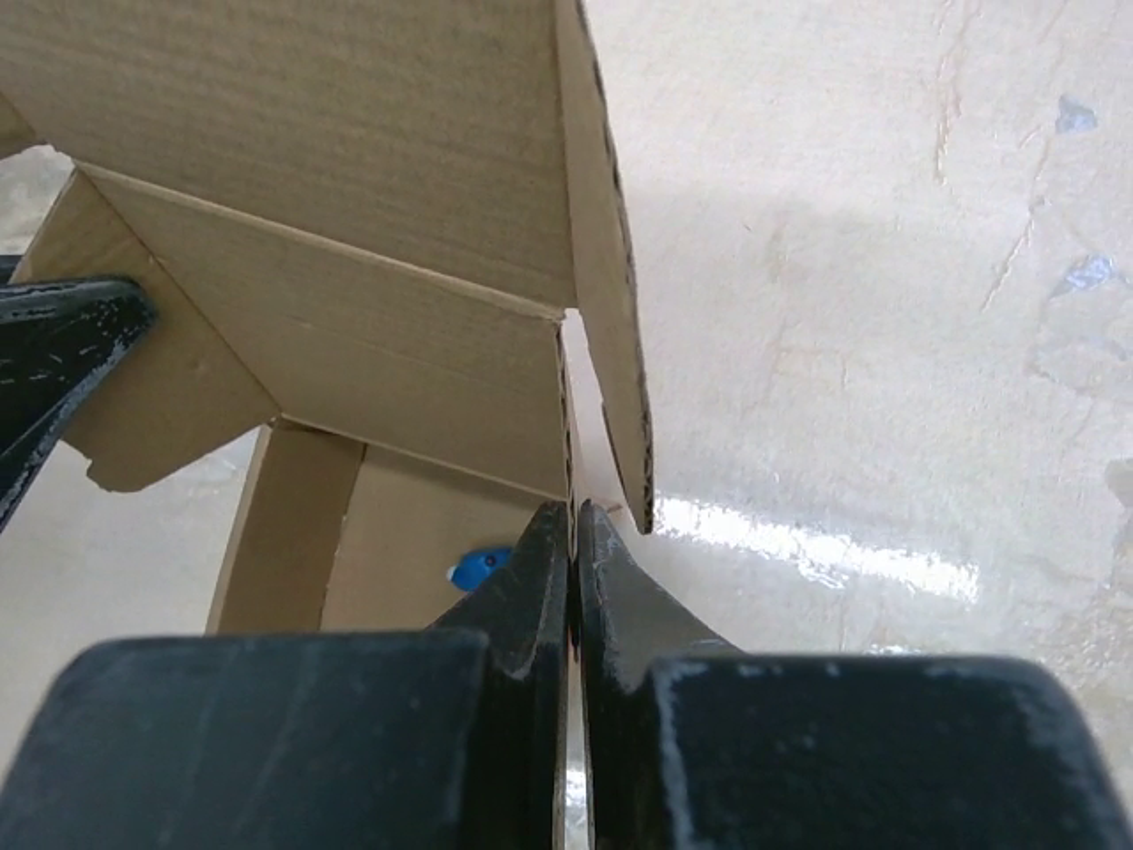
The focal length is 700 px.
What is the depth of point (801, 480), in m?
0.270
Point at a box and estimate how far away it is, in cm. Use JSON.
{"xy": [356, 195], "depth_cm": 10.6}
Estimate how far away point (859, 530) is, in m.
0.265
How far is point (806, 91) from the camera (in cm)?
30.1
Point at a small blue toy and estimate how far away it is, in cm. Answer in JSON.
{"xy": [466, 571], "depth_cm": 25.1}
